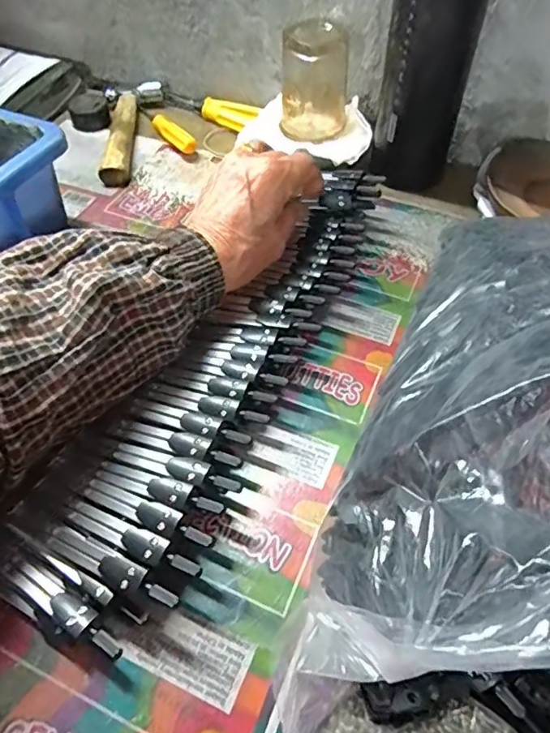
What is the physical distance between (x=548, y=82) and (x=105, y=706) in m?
0.51

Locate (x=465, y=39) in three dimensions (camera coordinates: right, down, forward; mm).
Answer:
(135, -232, 365)

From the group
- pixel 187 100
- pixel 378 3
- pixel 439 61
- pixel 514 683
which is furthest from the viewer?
pixel 187 100

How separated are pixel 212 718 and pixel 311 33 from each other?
1.527 ft

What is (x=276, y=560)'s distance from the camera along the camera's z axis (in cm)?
26.7

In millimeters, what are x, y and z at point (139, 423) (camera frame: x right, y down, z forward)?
(-75, 32, 287)

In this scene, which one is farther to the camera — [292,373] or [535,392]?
[292,373]

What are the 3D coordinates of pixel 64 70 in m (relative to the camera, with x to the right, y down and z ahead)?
(-0.216, -0.305, 0.529)

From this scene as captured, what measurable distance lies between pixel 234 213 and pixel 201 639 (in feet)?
0.75

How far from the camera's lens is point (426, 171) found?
44.3 cm

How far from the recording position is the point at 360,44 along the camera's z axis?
1.441ft

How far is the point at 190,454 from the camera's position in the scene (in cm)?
26.8

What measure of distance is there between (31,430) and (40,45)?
1.694 ft

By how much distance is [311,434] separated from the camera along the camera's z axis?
1.016 feet

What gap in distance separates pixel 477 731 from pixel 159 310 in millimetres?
235

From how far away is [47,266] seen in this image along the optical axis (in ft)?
0.87

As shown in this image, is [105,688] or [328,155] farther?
[328,155]

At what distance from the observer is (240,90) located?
50.9cm

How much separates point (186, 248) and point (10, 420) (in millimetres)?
132

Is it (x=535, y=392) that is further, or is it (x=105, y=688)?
(x=105, y=688)

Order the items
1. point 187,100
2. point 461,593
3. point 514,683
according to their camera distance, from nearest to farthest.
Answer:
point 461,593
point 514,683
point 187,100

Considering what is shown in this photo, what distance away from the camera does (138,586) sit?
0.23m

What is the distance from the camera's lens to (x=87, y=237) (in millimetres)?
270
